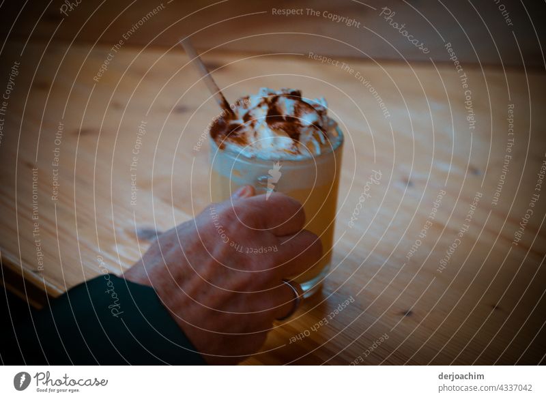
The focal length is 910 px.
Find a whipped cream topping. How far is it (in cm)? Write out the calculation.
Pixel: (276, 125)
Edges: (211, 127), (336, 125)
Span in the image = sqrt((336 - 211)**2 + (127 - 125)**2) = 125 px
Physical span ~ 7.4 cm
Depth = focal length * physical span / span in the image = 910 * 7.4 / 125 = 53.9 cm
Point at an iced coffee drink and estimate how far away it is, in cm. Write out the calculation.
Pixel: (282, 159)
Edges: (245, 98), (331, 258)
Span in the image = sqrt((331 - 245)**2 + (258 - 98)**2) = 182 px
Physical span ~ 10.8 cm
Depth = focal length * physical span / span in the image = 910 * 10.8 / 182 = 54.0 cm
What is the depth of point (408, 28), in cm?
72.1
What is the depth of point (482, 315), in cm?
57.2
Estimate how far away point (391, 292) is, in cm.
58.8
